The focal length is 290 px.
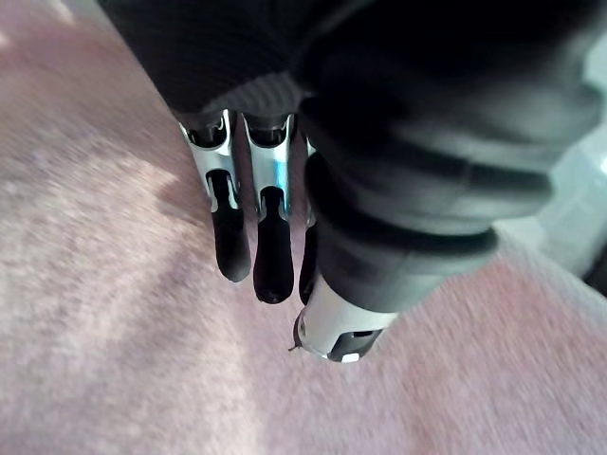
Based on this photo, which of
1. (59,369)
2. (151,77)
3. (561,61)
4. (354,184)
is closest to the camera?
(561,61)

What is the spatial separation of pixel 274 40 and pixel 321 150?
2.6 centimetres

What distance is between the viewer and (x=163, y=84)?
91 millimetres

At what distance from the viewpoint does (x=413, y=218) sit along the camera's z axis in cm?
6.5

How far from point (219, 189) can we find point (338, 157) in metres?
0.08

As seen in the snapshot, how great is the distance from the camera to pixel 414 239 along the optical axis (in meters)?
0.07

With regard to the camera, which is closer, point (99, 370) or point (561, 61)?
point (561, 61)

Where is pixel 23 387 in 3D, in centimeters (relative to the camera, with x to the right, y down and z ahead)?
(-11.1, 5.7, 11.0)

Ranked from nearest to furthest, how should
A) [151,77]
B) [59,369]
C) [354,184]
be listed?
[354,184]
[151,77]
[59,369]

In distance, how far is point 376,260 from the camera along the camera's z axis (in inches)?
2.78

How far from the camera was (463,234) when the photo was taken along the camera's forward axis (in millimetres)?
67

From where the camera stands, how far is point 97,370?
11.8 cm

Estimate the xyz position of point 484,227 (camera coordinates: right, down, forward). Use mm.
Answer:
(40, -3, 67)

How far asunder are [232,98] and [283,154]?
4.7 cm

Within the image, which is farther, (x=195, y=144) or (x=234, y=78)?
(x=195, y=144)

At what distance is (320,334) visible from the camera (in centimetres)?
9.7

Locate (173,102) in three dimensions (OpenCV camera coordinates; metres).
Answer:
(-0.046, -0.046, 0.097)

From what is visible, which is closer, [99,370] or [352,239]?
[352,239]

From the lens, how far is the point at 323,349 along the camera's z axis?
0.324 feet

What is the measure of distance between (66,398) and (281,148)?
0.13m

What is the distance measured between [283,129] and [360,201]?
0.06m

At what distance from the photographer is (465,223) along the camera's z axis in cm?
6.5
